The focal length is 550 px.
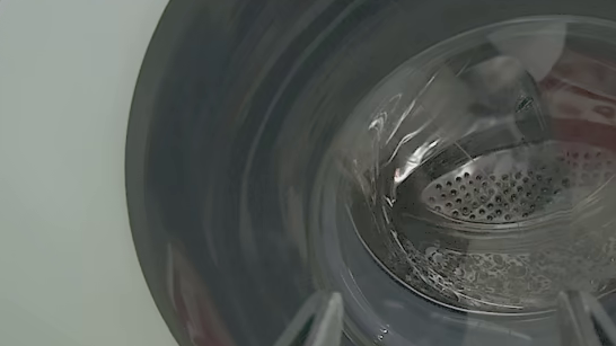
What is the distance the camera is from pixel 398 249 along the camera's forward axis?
0.41 meters

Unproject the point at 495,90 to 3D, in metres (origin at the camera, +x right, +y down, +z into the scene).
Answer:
(0.114, -0.052, 0.333)

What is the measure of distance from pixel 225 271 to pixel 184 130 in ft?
0.31

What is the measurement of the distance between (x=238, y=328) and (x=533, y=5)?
281mm

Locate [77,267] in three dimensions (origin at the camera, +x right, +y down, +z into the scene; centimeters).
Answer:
(-16.6, 7.1, 43.9)

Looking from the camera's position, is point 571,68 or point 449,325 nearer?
point 571,68

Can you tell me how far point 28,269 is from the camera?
45.2 centimetres

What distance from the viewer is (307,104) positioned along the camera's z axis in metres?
0.34

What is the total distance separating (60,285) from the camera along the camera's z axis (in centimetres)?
45.2

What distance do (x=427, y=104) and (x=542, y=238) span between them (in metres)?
0.14

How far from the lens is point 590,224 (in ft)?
1.22

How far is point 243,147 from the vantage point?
34.7 cm

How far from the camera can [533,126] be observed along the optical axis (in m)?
0.35

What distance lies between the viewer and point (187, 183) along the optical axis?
362 mm

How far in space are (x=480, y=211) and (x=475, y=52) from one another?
4.92 inches

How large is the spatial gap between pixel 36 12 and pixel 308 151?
165 millimetres

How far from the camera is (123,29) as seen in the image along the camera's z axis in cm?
35.4

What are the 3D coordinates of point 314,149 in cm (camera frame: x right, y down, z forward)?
(0.5, -1.4, 35.6)

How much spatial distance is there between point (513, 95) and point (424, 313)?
0.19m
